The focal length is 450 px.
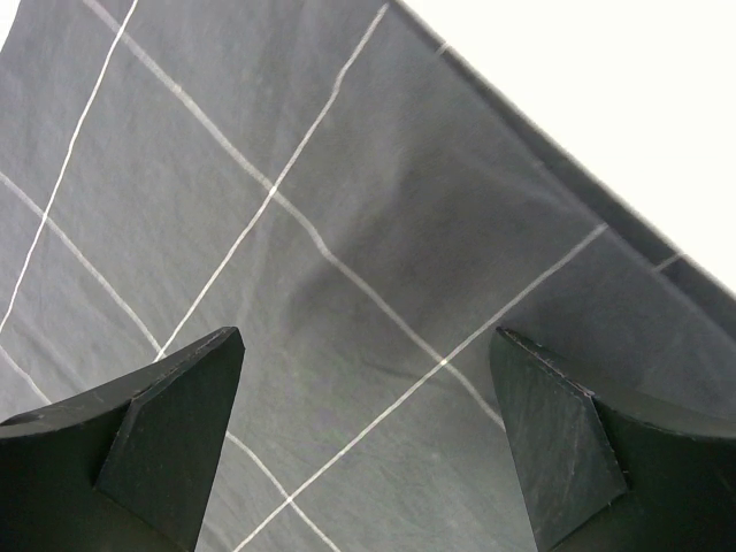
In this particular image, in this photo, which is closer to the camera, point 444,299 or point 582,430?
point 582,430

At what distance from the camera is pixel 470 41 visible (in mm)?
130

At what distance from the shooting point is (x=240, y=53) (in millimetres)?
158

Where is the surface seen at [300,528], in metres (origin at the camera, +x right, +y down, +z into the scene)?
(-0.028, 0.113, 0.200)

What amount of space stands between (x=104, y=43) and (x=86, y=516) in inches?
7.12

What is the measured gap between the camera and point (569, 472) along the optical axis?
0.090m

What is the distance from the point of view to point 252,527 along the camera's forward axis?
211 millimetres

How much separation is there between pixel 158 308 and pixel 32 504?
15.0cm

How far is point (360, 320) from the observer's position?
6.46 inches

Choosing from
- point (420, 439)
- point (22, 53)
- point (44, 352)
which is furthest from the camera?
point (44, 352)

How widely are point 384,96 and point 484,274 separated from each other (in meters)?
0.064

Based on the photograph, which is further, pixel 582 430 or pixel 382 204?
pixel 382 204

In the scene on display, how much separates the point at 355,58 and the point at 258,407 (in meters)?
0.141

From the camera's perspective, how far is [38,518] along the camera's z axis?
62 millimetres

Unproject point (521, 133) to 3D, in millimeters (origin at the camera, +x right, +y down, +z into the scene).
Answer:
(45, -41, 130)

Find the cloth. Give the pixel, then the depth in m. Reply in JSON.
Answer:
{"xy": [289, 173], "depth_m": 0.161}

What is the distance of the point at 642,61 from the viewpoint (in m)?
0.117

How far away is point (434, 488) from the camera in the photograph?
6.65 inches
